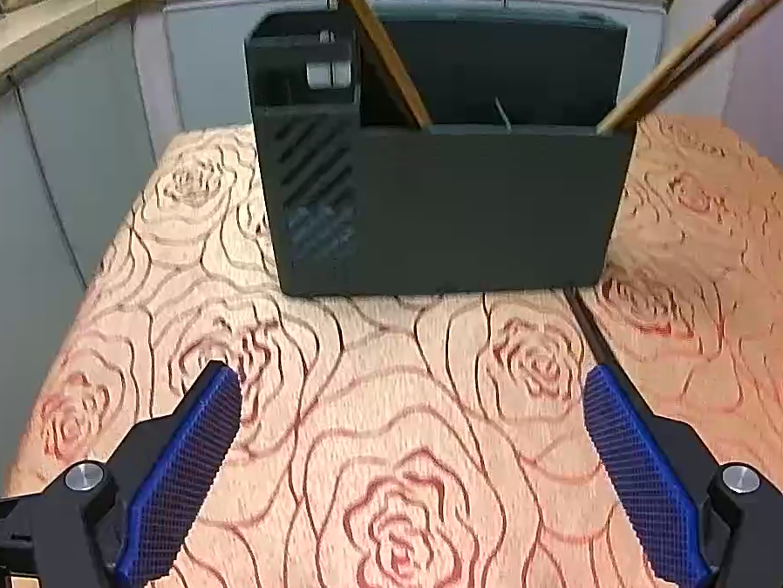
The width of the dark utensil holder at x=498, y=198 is 20.4cm.
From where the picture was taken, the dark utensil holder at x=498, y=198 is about 29.7cm away.
